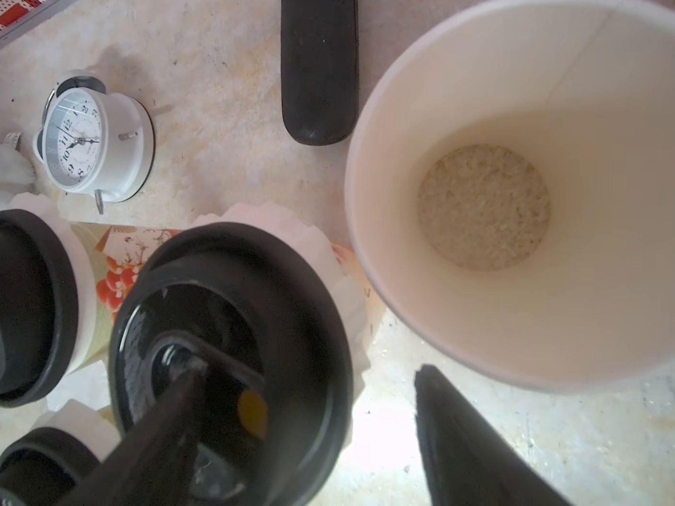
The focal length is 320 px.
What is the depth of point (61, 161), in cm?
36.3
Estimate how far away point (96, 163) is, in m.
0.322
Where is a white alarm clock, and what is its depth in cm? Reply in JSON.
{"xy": [95, 139], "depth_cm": 34.1}
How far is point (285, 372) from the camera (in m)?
0.088
